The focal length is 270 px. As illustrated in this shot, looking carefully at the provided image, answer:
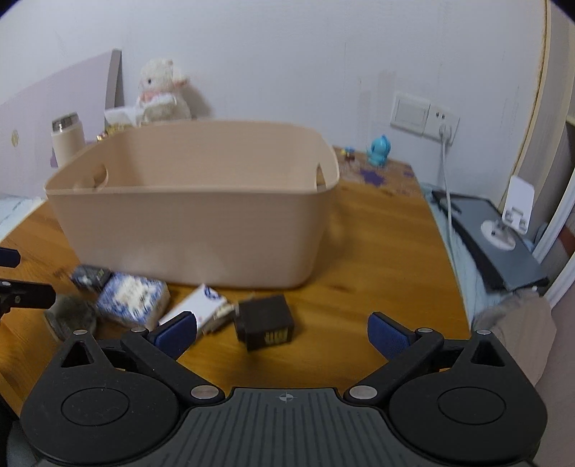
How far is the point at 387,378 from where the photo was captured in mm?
63

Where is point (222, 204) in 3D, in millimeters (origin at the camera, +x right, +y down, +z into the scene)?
(-46, -33, 184)

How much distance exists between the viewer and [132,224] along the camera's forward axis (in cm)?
19.4

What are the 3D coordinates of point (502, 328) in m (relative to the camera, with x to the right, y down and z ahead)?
(0.357, 0.127, 0.324)

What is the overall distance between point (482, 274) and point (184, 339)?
524mm

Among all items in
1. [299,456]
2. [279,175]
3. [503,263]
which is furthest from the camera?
[503,263]

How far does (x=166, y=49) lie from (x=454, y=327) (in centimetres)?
85.9

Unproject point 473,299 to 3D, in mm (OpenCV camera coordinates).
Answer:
(335, 86, 393)

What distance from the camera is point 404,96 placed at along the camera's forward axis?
512 millimetres

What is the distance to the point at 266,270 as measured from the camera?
0.24m

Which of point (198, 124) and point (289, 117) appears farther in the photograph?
point (289, 117)

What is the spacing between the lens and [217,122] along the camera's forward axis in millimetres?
328

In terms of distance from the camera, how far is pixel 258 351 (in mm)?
216

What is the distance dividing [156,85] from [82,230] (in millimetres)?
500

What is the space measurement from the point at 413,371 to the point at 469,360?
0.02 meters

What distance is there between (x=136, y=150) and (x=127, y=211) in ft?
0.72

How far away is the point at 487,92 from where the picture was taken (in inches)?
17.04

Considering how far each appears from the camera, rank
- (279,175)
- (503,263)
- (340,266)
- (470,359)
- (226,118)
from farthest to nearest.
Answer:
(226,118) > (503,263) > (279,175) > (340,266) > (470,359)

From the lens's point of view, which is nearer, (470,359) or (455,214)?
(470,359)

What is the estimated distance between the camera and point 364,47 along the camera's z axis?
46.1cm

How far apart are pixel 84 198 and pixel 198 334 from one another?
154mm

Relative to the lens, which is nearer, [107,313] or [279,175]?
[107,313]

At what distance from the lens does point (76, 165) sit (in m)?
0.23
